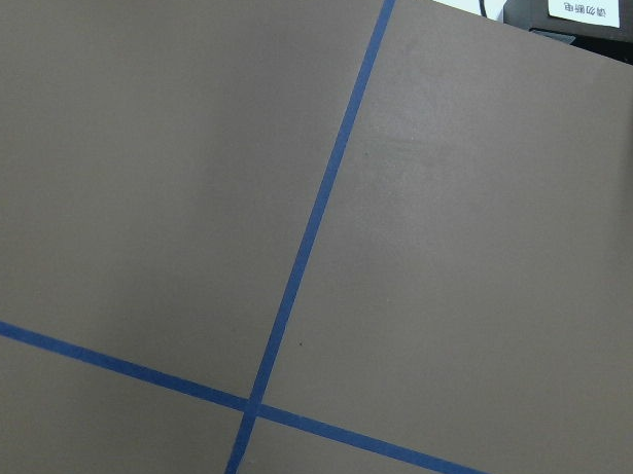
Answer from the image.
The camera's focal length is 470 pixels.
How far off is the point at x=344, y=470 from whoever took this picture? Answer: Maybe 36.6 cm.
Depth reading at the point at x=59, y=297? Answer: The depth is 37.8 cm.
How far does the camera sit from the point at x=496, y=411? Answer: Roughly 38.2 cm.
